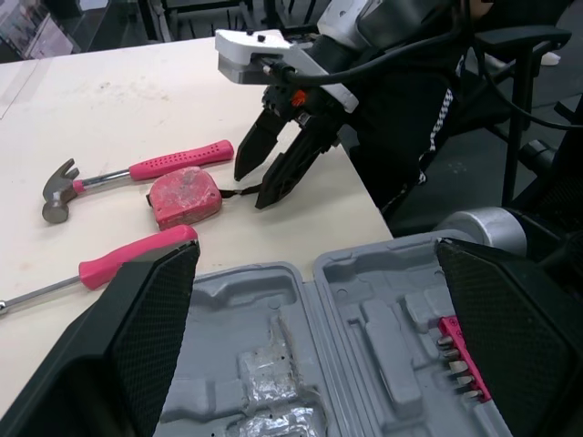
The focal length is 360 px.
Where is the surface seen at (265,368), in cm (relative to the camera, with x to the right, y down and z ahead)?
(-1.5, 8.7, 20.8)

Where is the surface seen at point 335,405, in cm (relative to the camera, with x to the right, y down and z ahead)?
(2.4, 10.0, 19.1)

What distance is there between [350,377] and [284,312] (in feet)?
0.186

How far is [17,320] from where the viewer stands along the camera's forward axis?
26.5 centimetres

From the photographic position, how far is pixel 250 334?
0.225 m

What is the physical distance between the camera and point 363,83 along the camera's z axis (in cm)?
26.7

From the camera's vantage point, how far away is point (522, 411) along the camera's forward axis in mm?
67

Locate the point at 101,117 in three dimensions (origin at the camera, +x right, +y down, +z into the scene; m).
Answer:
(-0.244, -0.131, 0.458)

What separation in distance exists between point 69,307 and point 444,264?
275mm

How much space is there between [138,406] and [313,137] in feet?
0.788

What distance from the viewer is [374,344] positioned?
0.665 feet

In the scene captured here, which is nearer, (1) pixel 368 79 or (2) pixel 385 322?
(2) pixel 385 322

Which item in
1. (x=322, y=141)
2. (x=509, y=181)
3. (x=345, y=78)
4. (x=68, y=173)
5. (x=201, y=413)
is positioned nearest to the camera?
(x=201, y=413)

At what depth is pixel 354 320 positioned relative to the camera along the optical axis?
0.221 m

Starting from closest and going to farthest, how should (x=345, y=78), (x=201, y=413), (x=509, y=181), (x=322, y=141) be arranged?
(x=201, y=413)
(x=345, y=78)
(x=322, y=141)
(x=509, y=181)

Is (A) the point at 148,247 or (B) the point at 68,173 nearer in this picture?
(A) the point at 148,247

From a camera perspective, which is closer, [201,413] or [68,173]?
[201,413]

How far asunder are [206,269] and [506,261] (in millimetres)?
234

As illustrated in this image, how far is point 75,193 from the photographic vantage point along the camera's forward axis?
0.349 meters

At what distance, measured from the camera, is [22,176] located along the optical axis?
386 mm

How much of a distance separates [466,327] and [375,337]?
0.125 metres

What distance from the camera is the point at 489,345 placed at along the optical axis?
0.254 feet

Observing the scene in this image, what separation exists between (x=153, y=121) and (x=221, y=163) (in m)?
0.139
